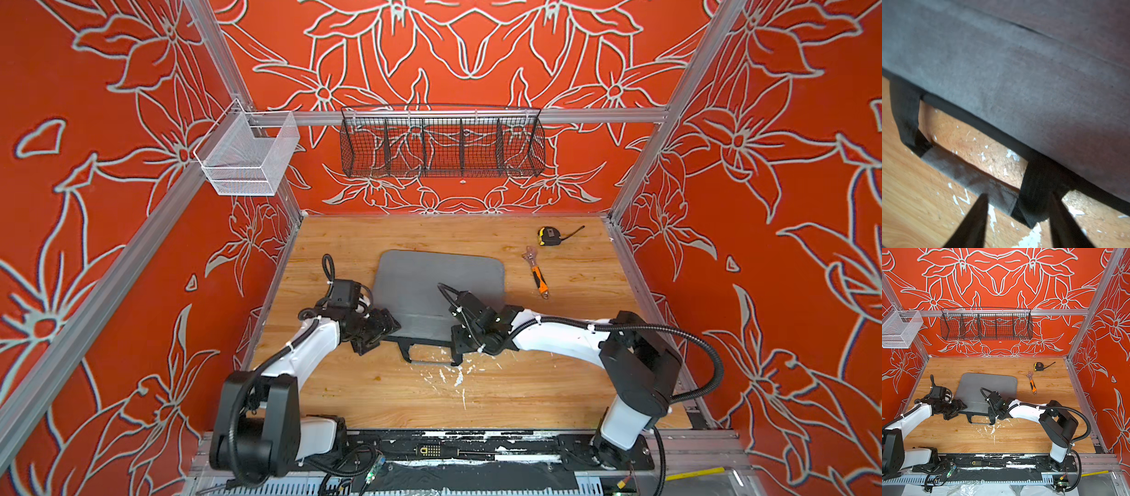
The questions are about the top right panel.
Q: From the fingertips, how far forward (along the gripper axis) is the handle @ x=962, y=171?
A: Approx. 42 mm.
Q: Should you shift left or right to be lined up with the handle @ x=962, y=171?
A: Pretty sure it's left.
